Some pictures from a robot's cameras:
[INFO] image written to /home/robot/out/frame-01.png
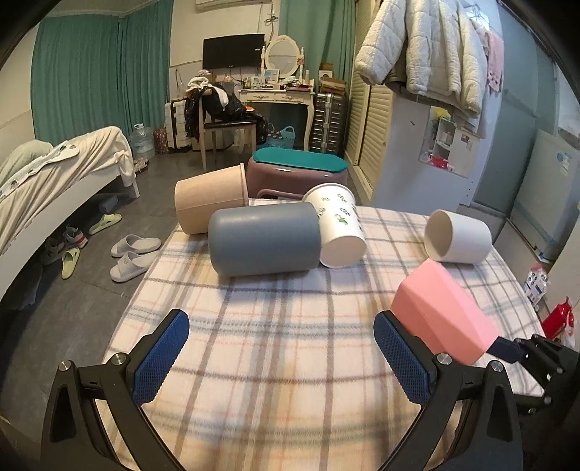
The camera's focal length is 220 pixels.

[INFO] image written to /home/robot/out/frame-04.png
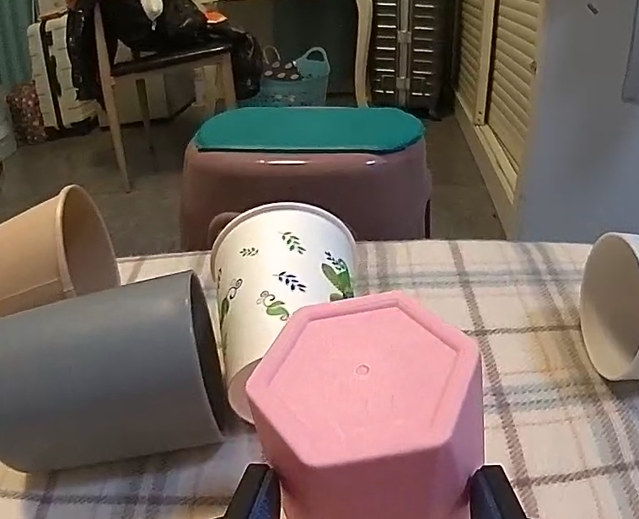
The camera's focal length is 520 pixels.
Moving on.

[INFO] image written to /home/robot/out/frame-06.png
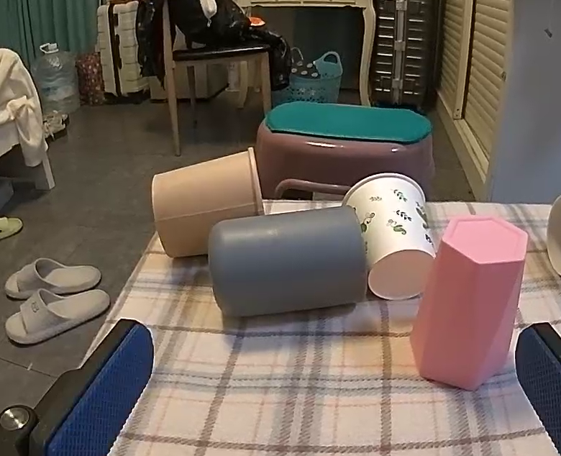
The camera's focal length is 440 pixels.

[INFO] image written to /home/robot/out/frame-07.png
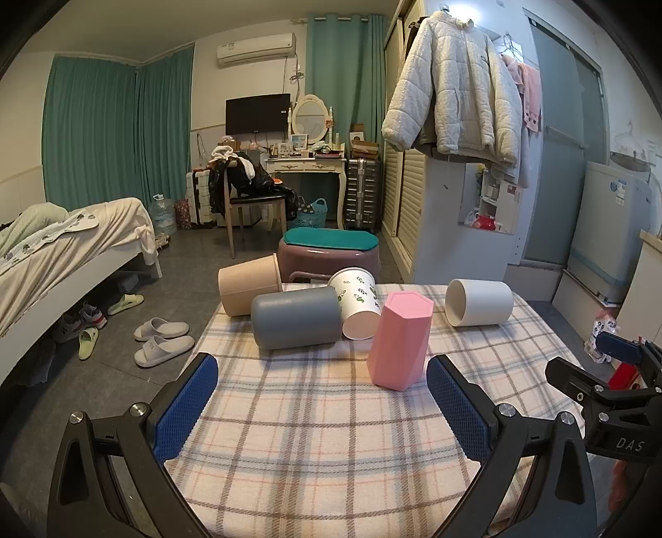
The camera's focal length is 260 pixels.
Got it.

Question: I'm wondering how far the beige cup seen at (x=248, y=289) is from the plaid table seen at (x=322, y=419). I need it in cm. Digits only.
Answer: 19.6

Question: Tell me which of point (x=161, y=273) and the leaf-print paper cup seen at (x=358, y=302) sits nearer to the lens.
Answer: leaf-print paper cup seen at (x=358, y=302)

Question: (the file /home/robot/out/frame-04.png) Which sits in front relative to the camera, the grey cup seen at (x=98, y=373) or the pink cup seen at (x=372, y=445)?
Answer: pink cup

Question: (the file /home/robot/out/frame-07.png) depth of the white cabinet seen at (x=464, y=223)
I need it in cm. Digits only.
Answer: 114.7

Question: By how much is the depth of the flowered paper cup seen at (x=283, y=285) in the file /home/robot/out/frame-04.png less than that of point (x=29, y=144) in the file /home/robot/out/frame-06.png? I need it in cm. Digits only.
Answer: 124.9

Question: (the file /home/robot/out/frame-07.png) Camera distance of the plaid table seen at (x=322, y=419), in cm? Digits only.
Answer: 22.5

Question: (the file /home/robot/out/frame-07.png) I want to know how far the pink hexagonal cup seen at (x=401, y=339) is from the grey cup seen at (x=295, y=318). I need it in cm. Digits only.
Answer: 12.1

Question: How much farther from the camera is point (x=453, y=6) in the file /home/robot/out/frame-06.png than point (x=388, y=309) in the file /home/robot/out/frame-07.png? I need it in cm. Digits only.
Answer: 167.1

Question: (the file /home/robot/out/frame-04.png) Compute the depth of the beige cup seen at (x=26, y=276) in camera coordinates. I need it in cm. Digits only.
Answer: 22.4

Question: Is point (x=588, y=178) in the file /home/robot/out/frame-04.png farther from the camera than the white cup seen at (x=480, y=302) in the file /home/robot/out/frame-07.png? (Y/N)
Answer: Y

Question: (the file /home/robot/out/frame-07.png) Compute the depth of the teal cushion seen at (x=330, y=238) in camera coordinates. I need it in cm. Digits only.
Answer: 82.2

